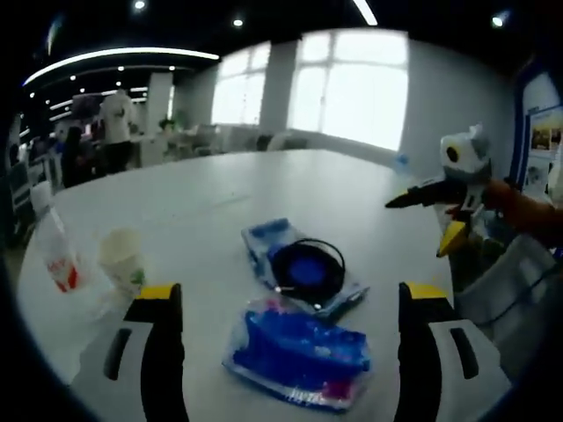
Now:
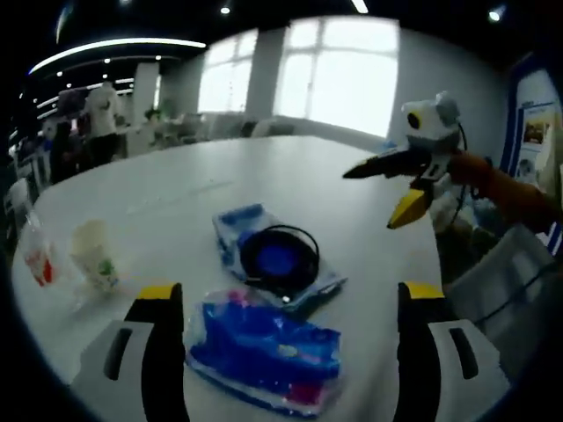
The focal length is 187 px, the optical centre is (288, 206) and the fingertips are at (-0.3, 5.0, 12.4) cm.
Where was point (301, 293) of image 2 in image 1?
[330, 300]
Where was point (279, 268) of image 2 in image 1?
[309, 279]
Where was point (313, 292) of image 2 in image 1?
[342, 299]
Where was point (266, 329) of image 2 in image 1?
[303, 333]
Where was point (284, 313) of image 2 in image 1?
[317, 318]
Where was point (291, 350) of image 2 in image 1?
[325, 351]
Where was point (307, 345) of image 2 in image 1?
[338, 346]
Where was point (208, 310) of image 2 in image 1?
[251, 317]
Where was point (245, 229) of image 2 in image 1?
[274, 243]
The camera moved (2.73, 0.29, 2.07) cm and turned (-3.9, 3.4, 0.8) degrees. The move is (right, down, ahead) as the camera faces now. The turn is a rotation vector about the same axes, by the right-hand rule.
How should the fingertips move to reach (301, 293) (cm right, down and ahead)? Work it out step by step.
Match in image 1: (330, 300)
Lens distortion: too large to triangulate
Depth ≈ 20.4 cm
Right of the camera ≈ 1.5 cm
Down from the camera ≈ 10.2 cm
Offset = (right, down, depth) - fingertips = (1.5, 10.2, 20.4) - (-0.3, 5.0, 12.4) = (1.8, 5.2, 8.0) cm
Would closing now pinch that exact spot? no
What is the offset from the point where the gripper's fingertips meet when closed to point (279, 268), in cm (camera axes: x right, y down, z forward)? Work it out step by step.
Match in image 1: (309, 279)
Lens distortion: too large to triangulate
Depth ≈ 23.1 cm
Right of the camera ≈ -1.2 cm
Down from the camera ≈ 8.0 cm
Offset = (right, down, depth) - fingertips = (-1.2, 8.0, 23.1) - (-0.3, 5.0, 12.4) = (-0.9, 3.0, 10.7) cm
Would closing now pinch that exact spot? no
